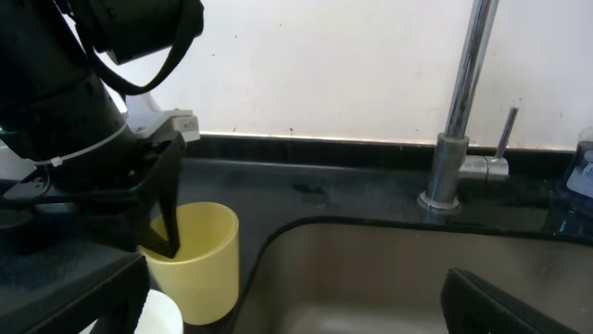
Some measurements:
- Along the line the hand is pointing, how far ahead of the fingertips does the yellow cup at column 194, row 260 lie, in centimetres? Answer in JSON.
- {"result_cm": 8.8}
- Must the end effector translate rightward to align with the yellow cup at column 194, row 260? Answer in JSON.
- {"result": false}
